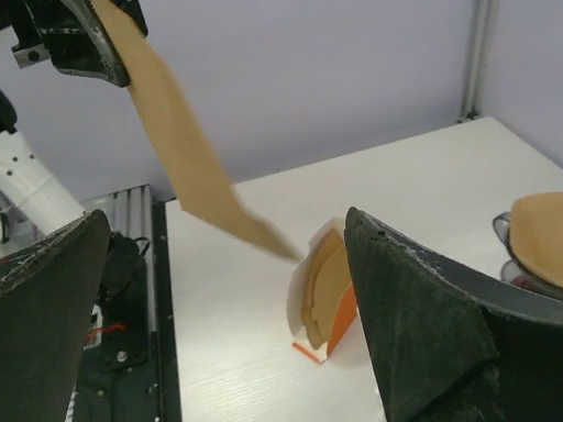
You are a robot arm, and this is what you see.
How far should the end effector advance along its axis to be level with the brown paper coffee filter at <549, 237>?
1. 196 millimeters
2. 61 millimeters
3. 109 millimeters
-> 3
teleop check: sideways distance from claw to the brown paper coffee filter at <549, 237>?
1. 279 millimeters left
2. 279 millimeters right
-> 2
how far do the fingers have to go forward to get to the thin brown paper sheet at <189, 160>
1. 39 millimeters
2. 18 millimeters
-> 1
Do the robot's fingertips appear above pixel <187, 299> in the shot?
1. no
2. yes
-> 2
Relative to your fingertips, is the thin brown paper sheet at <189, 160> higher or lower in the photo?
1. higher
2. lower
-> 1
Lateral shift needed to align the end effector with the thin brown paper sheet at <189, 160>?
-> 17 millimeters left
